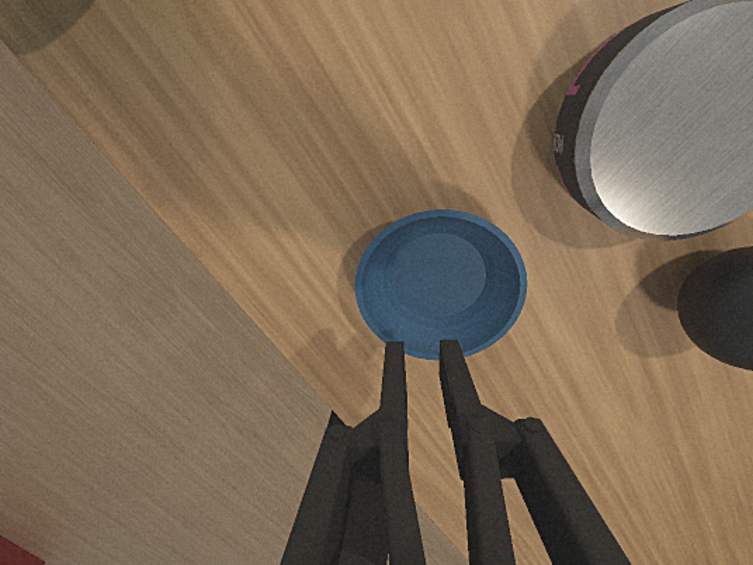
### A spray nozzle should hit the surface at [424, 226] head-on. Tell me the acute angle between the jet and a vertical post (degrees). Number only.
50

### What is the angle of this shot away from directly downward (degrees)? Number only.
28

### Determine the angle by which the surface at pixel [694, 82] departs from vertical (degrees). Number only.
90

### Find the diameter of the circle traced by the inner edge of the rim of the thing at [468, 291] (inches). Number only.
3.1

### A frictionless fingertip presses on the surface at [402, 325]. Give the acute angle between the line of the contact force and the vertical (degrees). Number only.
50

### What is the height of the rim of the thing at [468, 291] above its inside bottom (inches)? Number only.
0.7

